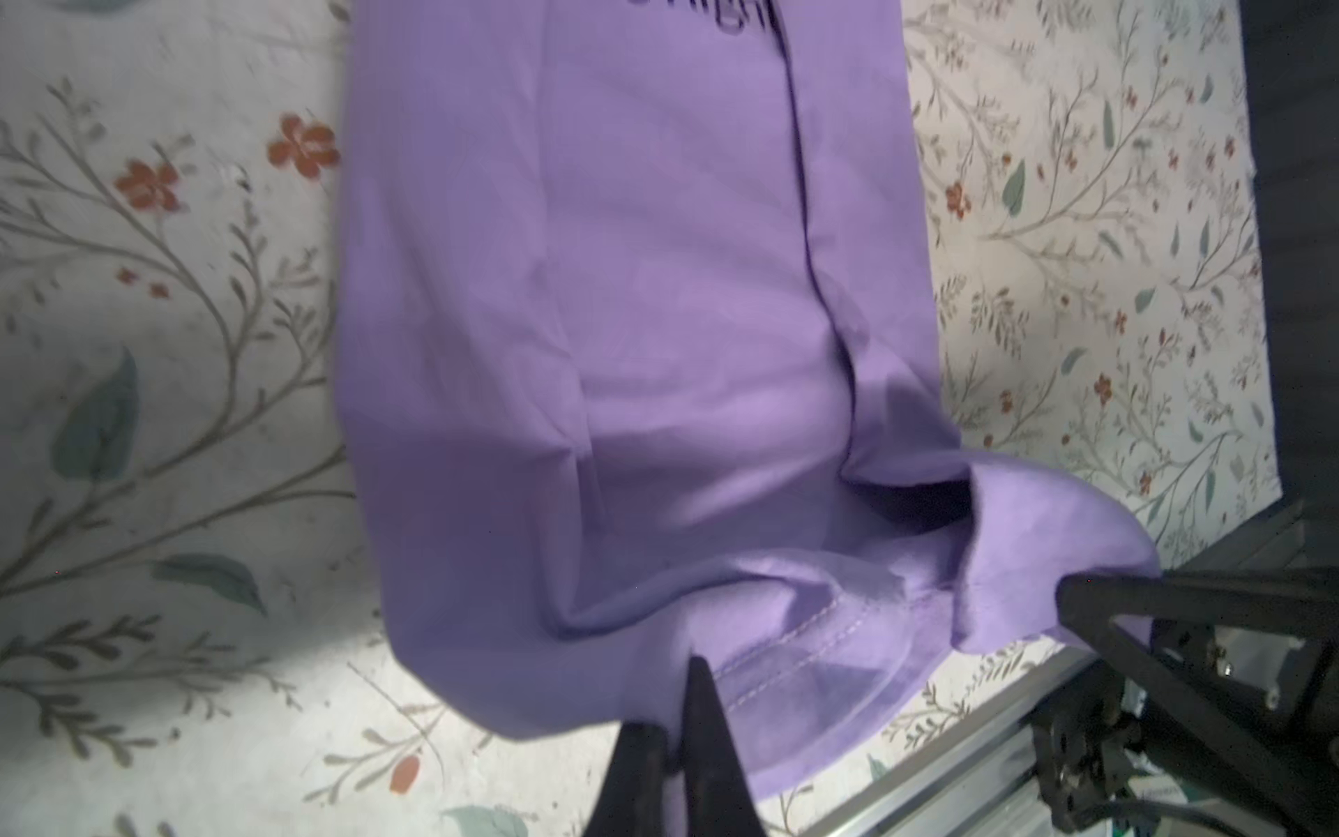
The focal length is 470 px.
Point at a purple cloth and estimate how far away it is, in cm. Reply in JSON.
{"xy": [662, 466], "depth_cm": 16.8}
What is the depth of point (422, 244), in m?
0.135
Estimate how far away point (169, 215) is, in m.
0.122
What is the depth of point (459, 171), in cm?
13.8
